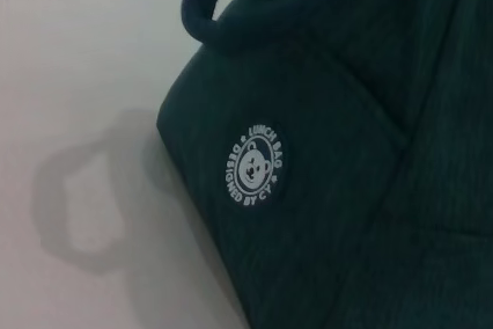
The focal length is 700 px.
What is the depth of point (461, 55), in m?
0.268
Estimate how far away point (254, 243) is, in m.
0.313
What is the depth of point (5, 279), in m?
0.280
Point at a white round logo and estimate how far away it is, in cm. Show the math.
Location: (256, 158)
Endpoints: (245, 205), (263, 126)
Size in pixels = sqrt((263 - 245)^2 + (205 - 126)^2) = 81 px
True size: about 3.7 cm
Distance = focal length * true size / size in pixels = 700 * 3.7 / 81 = 32.0 cm
